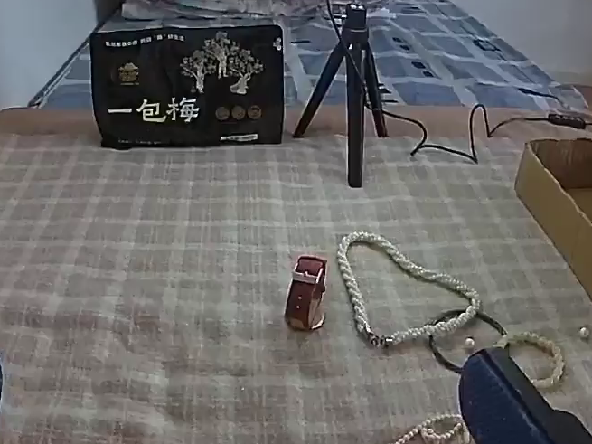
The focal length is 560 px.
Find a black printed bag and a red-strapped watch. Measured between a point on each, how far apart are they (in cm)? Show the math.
Black printed bag: pixel (188, 86), depth ≈ 67.6 cm
Red-strapped watch: pixel (307, 305), depth ≈ 40.5 cm
Gap in the image plane ≈ 23.7 cm
Depth gap = 67.6 - 40.5 = 27.1 cm
Total distance = sqrt(gap in the image plane^2 + depth gap^2) = sqrt(23.7^2 + 27.1^2) = 36.0 cm
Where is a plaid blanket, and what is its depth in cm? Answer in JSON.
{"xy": [87, 270], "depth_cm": 49.1}
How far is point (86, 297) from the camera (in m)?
0.460
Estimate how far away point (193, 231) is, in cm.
54.5
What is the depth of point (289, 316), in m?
0.412
